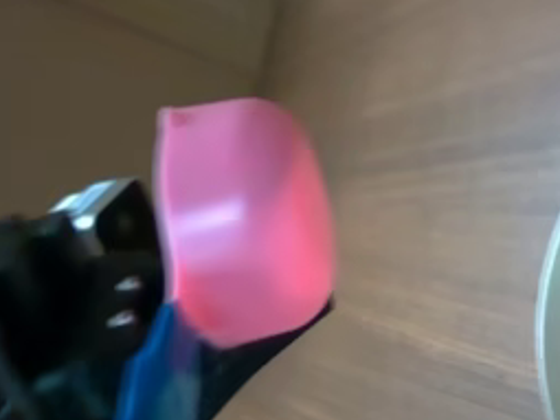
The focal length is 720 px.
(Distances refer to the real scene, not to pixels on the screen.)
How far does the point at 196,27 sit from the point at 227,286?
75.7 centimetres

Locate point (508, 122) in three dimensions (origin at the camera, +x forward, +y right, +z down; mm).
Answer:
(462, 153, -59)

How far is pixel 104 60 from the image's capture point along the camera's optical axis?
2.828 feet

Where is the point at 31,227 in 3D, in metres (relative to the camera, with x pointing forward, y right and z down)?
(0.245, -0.081, 0.006)

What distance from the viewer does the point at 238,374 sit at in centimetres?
22.1

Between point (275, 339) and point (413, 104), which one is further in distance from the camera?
point (413, 104)

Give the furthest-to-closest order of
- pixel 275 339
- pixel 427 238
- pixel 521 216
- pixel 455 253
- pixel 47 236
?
1. pixel 427 238
2. pixel 455 253
3. pixel 521 216
4. pixel 47 236
5. pixel 275 339

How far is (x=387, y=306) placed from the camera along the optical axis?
54.3cm

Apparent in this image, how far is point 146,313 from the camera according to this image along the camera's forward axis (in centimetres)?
23.6

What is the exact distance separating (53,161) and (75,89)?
8.8cm

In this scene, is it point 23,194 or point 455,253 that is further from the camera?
point 23,194

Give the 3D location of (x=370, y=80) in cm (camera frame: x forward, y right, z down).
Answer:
(66.2, 8.6, -12.2)

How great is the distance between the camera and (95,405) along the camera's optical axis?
0.212 metres

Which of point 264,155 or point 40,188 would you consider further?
point 40,188

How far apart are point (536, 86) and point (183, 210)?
1.082 ft

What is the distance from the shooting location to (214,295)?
19.3 cm

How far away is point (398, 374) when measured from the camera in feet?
1.662

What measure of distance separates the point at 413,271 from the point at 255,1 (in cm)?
53.1

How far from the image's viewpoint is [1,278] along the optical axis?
0.224 m

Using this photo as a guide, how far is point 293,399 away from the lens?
64.5cm

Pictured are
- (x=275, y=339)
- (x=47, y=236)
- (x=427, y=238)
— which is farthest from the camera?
(x=427, y=238)

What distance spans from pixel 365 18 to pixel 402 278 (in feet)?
0.962

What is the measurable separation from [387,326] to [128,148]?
0.462 meters
